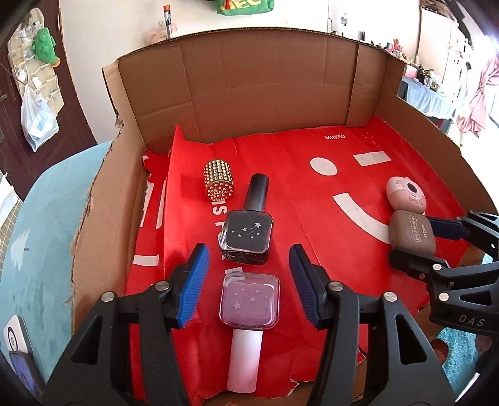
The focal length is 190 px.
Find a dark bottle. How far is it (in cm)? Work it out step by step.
Location: (245, 237)
Edge pixels: (227, 214), (272, 221)
Span in the image = √((272 − 227)² + (221 − 214)²) = 46 px
Physical span ≈ 3.2 cm
Distance from the camera = focal length × physical span / span in the image = 190 × 3.2 / 46 = 13.2 cm
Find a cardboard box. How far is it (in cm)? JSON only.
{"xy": [222, 85], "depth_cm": 17.9}
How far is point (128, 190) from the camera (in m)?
0.148
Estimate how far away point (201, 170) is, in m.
0.194
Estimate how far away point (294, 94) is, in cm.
20.4
